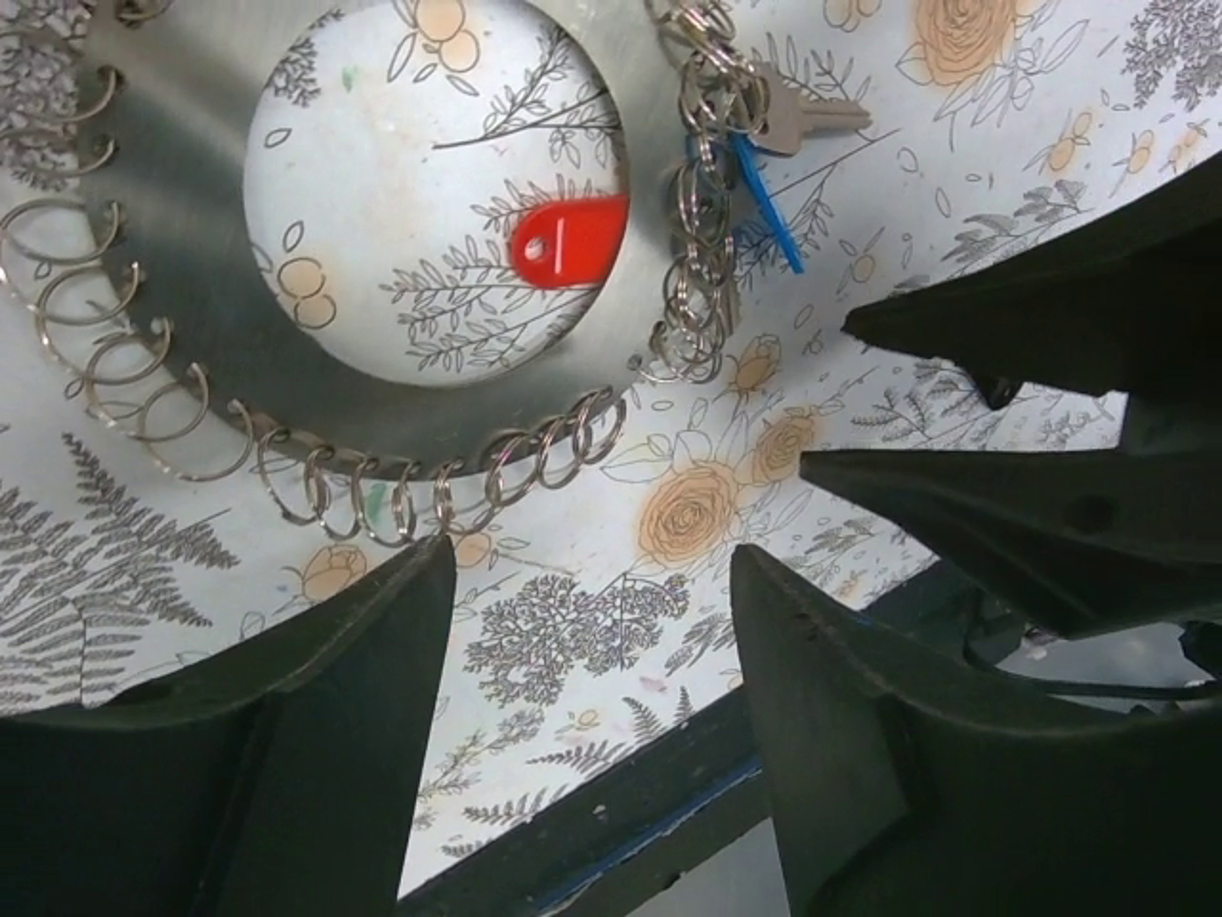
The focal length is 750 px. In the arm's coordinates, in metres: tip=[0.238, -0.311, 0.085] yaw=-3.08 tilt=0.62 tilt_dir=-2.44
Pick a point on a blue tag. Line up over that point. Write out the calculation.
Blue tag: pixel (745, 151)
Going straight down, the gripper lands at: (469, 425)
Gap right in the image: about 0.076 m
Gap up in the image: about 0.064 m
Image right, in the arm's axes = (cos(yaw), sin(yaw)) = (cos(-3.08), sin(-3.08)) = (-0.998, -0.062)
Image up, in the arm's axes = (-sin(yaw), cos(yaw)) = (0.062, -0.998)
Move = gap right * image right + gap up * image up = 0.076 * (-0.998, -0.062) + 0.064 * (0.062, -0.998) = (-0.072, -0.069) m
Target = tip + move = (0.238, -0.311) + (-0.072, -0.069) = (0.166, -0.380) m
Distance to move = sqrt((-0.072)^2 + (-0.069)^2) = 0.100 m
Already lined up (within 0.02 m)? 0.100 >= 0.02, so no
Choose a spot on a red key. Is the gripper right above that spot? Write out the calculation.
Red key: pixel (566, 243)
Going straight down, the gripper lands at: (469, 425)
Gap right in the image: about 0.027 m
Gap up in the image: about 0.045 m
Image right, in the arm's axes = (cos(yaw), sin(yaw)) = (cos(-3.08), sin(-3.08)) = (-0.998, -0.062)
Image up, in the arm's axes = (-sin(yaw), cos(yaw)) = (0.062, -0.998)
Move = gap right * image right + gap up * image up = 0.027 * (-0.998, -0.062) + 0.045 * (0.062, -0.998) = (-0.024, -0.047) m
Target = tip + move = (0.238, -0.311) + (-0.024, -0.047) = (0.214, -0.358) m
Distance to move = sqrt((-0.024)^2 + (-0.047)^2) = 0.053 m
Lined up (within 0.02 m)? 0.053 >= 0.02, so no
